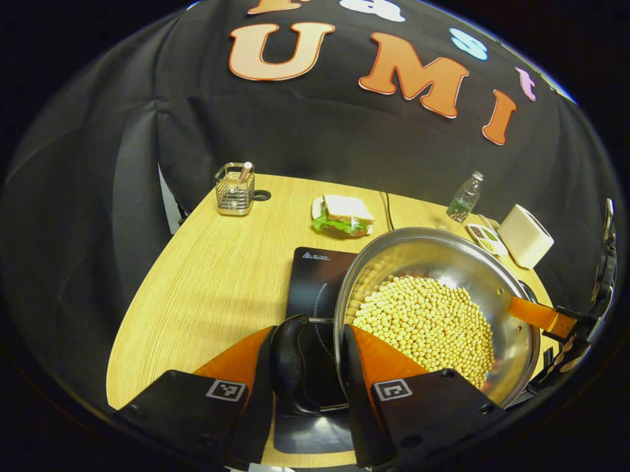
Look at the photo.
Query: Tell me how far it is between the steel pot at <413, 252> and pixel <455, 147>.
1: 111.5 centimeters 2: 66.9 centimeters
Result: 2: 66.9 centimeters
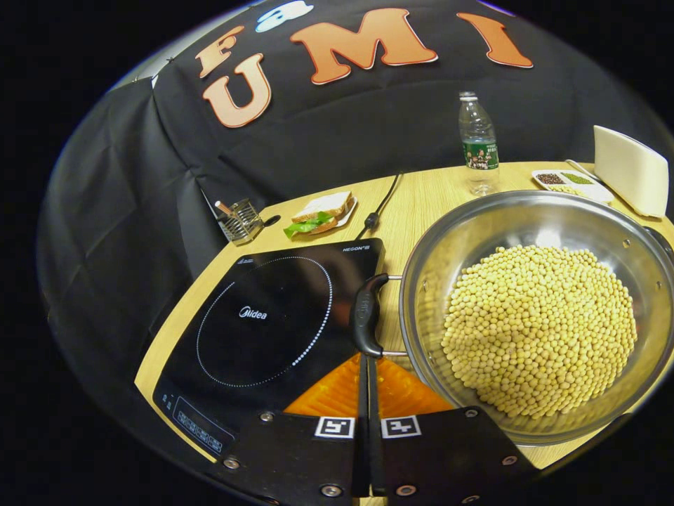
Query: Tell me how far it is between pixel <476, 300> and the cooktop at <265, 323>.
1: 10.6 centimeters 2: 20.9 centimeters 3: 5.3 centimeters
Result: 2: 20.9 centimeters
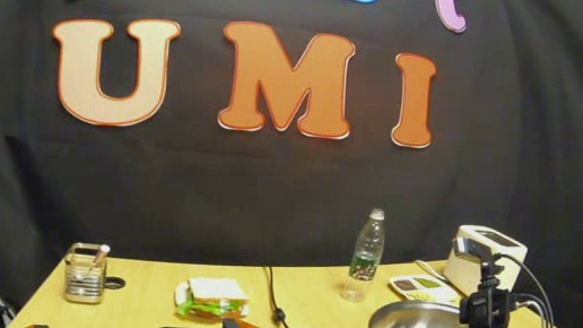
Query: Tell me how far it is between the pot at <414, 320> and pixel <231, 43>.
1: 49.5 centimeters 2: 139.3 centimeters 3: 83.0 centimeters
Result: 3: 83.0 centimeters
